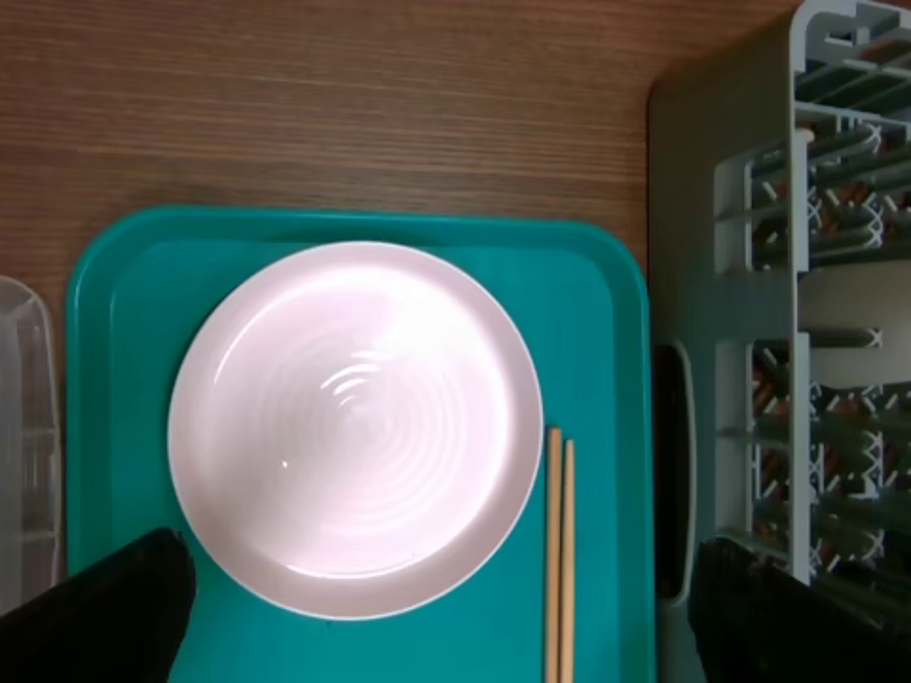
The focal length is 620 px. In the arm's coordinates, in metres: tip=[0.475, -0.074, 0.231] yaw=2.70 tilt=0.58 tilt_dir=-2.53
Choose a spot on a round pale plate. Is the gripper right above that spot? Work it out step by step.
Round pale plate: pixel (355, 418)
Going straight down, the gripper lands at: (302, 425)
Offset right in the image ≈ 0.026 m
Offset up in the image ≈ 0.003 m
Image right, in the arm's axes = (cos(yaw), sin(yaw)) = (cos(2.70), sin(2.70)) = (-0.904, 0.427)
Image up, in the arm's axes = (-sin(yaw), cos(yaw)) = (-0.427, -0.904)
Move = offset right · image right + offset up · image up = 0.026 · (-0.904, 0.427) + 0.003 · (-0.427, -0.904) = (-0.025, 0.008) m
New position = tip + move = (0.475, -0.074) + (-0.025, 0.008) = (0.450, -0.066) m
Distance to move = √((-0.025)² + 0.008²) = 0.026 m
Lined up (within 0.02 m)? 0.026 ≥ 0.02, so no
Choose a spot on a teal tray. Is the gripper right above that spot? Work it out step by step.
Teal tray: pixel (179, 255)
Going straight down, the gripper lands at: (302, 425)
Offset right in the image ≈ -0.060 m
Offset up in the image ≈ 0.082 m
Image right, in the arm's axes = (cos(yaw), sin(yaw)) = (cos(2.70), sin(2.70)) = (-0.904, 0.427)
Image up, in the arm's axes = (-sin(yaw), cos(yaw)) = (-0.427, -0.904)
Move = offset right · image right + offset up · image up = -0.060 · (-0.904, 0.427) + 0.082 · (-0.427, -0.904) = (0.019, -0.100) m
New position = tip + move = (0.475, -0.074) + (0.019, -0.100) = (0.494, -0.174) m
Distance to move = √(0.019² + (-0.100)²) = 0.102 m
Lined up (within 0.02 m)? 0.102 ≥ 0.02, so no
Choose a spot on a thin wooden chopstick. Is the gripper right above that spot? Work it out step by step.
Thin wooden chopstick: pixel (553, 433)
Going straight down, the gripper lands at: (302, 425)
Offset right in the image ≈ 0.139 m
Offset up in the image ≈ -0.008 m
Image right, in the arm's axes = (cos(yaw), sin(yaw)) = (cos(2.70), sin(2.70)) = (-0.904, 0.427)
Image up, in the arm's axes = (-sin(yaw), cos(yaw)) = (-0.427, -0.904)
Move = offset right · image right + offset up · image up = 0.139 · (-0.904, 0.427) + (-0.008) · (-0.427, -0.904) = (-0.122, 0.067) m
New position = tip + move = (0.475, -0.074) + (-0.122, 0.067) = (0.353, -0.007) m
Distance to move = √((-0.122)² + 0.067²) = 0.139 m
Lined up (within 0.02 m)? 0.139 ≥ 0.02, so no
